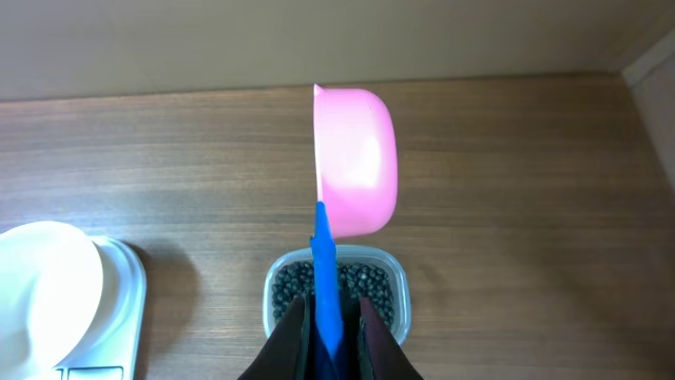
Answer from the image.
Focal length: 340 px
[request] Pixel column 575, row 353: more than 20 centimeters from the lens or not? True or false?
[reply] true
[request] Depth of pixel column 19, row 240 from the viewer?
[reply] 39.2 centimeters
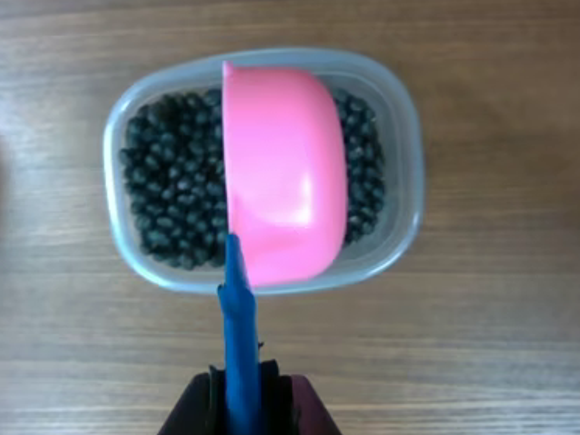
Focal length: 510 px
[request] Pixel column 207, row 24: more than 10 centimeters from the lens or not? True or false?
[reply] true
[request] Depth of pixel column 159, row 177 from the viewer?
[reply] 26.2 centimeters
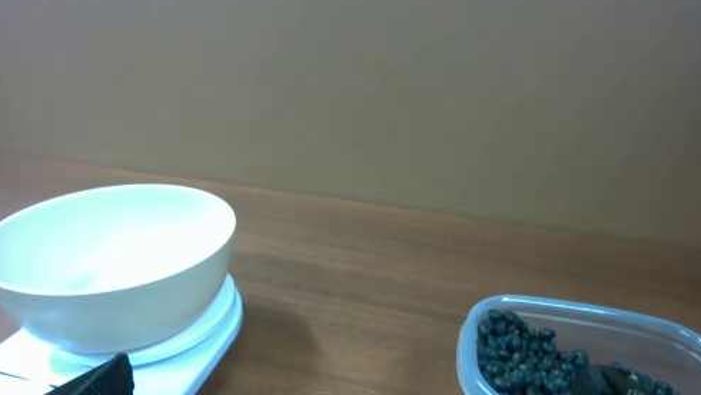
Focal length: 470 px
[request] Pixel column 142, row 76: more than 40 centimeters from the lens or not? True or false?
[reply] true
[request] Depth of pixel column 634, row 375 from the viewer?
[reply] 30.2 centimeters
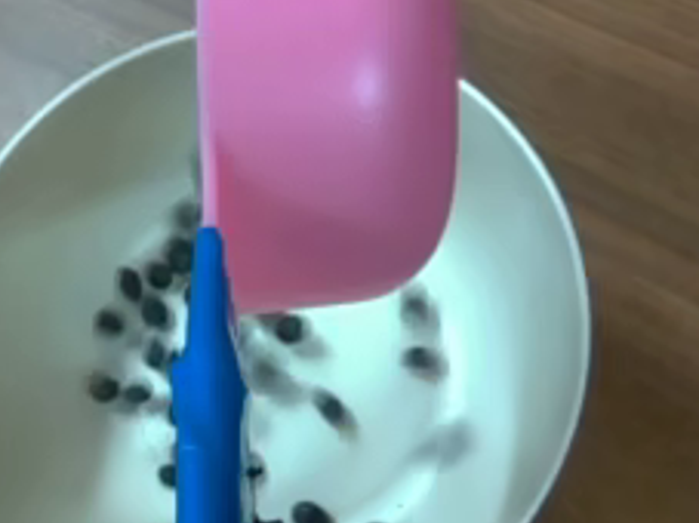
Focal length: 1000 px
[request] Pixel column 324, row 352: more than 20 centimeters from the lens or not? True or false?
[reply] true
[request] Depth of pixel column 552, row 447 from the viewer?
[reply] 23.5 centimeters
